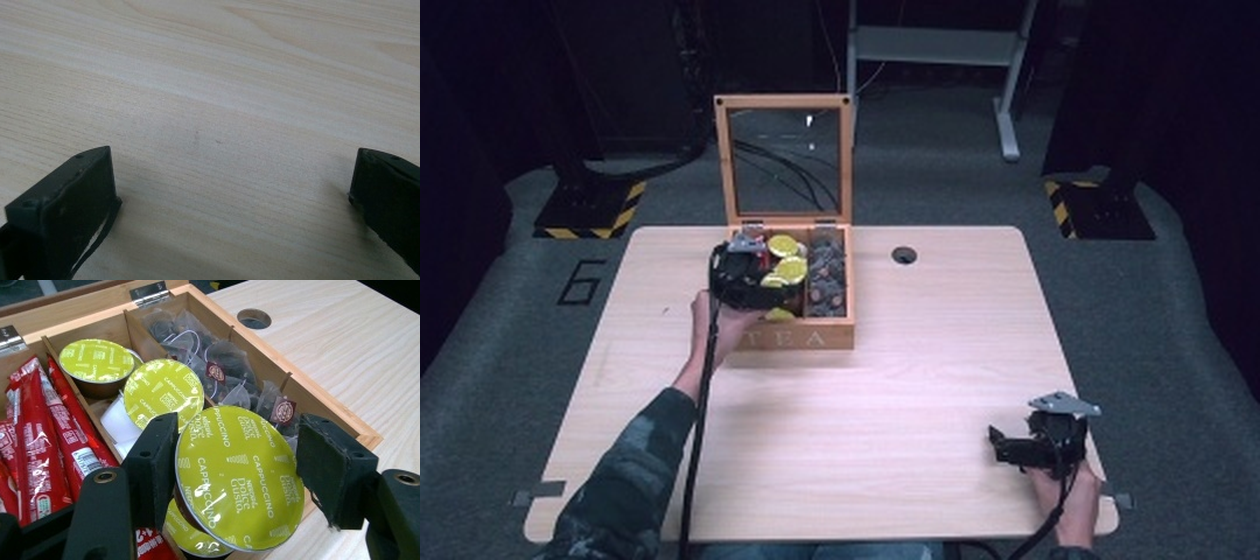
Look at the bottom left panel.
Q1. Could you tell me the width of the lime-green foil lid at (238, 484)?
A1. Around 5.3 centimeters

